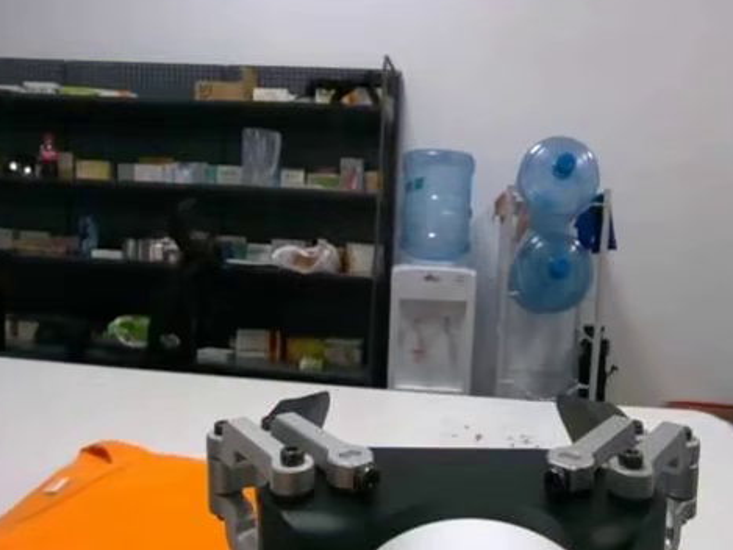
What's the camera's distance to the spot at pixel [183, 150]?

2261 millimetres.

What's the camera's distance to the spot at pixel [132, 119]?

2288 millimetres.

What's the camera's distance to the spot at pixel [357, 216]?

2139 millimetres.

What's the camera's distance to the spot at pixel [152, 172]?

2126 millimetres.

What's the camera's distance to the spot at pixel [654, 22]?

1874 millimetres.

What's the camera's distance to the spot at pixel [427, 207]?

1833 millimetres.

